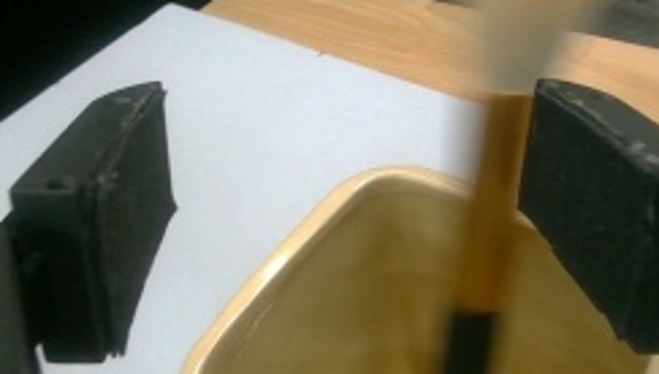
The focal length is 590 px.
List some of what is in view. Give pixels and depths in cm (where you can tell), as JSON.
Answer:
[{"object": "brush", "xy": [511, 20]}, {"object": "cup", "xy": [370, 356], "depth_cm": 18.9}]

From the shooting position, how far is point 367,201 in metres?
0.154

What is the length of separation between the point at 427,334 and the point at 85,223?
0.142m

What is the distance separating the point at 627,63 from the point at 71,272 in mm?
347

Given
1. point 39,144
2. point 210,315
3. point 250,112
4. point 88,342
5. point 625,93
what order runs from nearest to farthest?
point 88,342 < point 210,315 < point 625,93 < point 250,112 < point 39,144

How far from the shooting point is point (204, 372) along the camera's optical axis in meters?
0.129

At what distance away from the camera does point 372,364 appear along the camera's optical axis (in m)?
0.192

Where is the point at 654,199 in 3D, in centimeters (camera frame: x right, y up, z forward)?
(4.2, -0.1, 7.7)

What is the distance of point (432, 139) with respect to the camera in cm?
31.5

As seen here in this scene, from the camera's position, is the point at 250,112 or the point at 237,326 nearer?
the point at 237,326

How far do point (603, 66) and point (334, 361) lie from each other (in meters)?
0.263

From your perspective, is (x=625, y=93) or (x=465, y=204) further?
(x=625, y=93)

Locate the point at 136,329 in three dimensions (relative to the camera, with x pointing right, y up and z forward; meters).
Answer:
(-0.092, -0.068, 0.285)

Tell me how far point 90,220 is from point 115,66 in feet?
1.402

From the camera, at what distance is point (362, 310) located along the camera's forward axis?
17.5 centimetres

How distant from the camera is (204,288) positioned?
0.951 ft

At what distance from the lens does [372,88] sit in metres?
0.357

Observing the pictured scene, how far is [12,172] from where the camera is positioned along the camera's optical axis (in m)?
0.400
